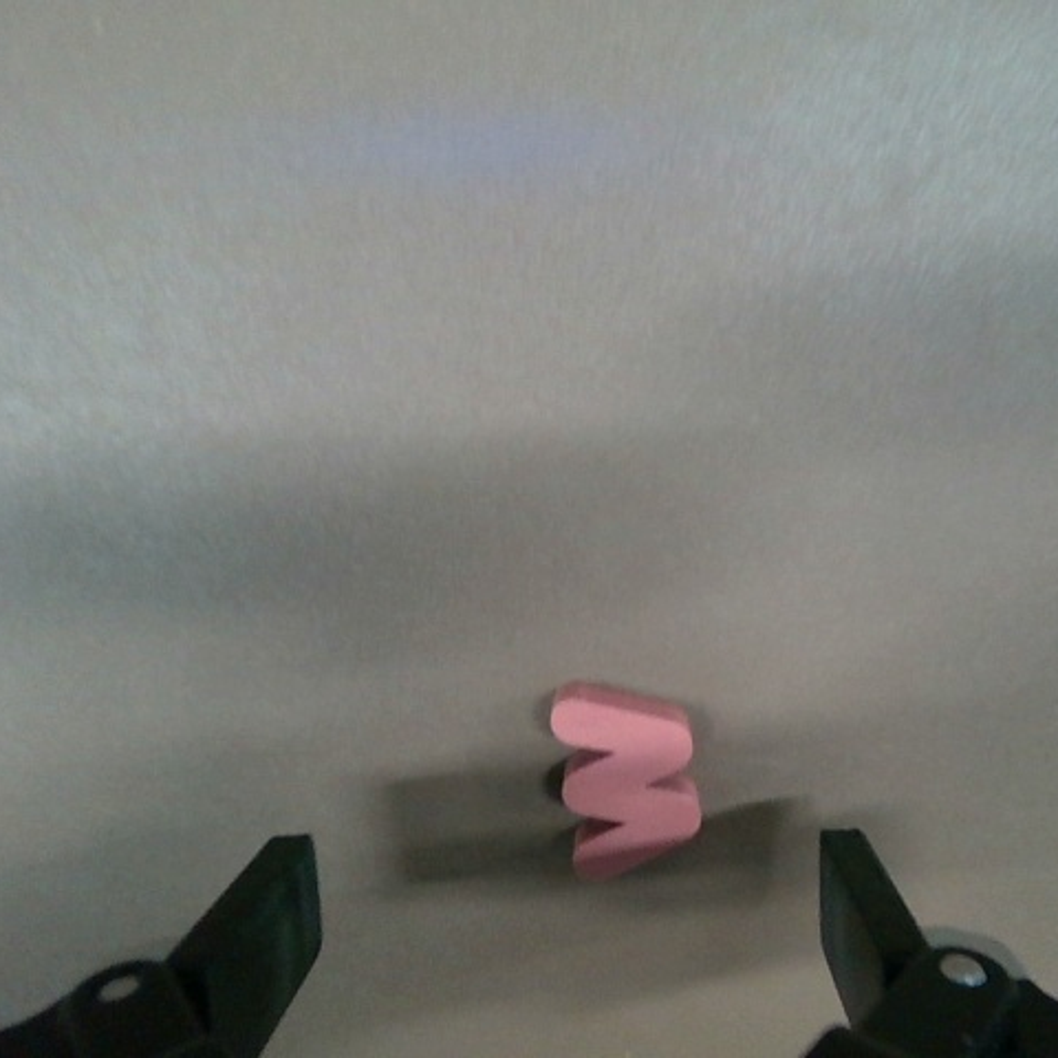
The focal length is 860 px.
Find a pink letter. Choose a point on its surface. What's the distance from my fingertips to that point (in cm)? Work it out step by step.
Where the fingertips would meet: at (570, 843), depth ≈ 16.4 cm
Pink letter: at (624, 781), depth ≈ 15.2 cm
Ahead = object depth - fingertip depth = 15.2 - 16.4 = -1.2 cm
Right of the fingertips ≈ 1.1 cm
Down from the fingertips ≈ -1.5 cm
Straight-line distance = √(ahead² + right² + down²) = √((-1.2)² + 1.1² + (-1.5)²) = 2.2 cm
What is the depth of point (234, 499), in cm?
14.9
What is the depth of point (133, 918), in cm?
16.6
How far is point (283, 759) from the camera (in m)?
0.159
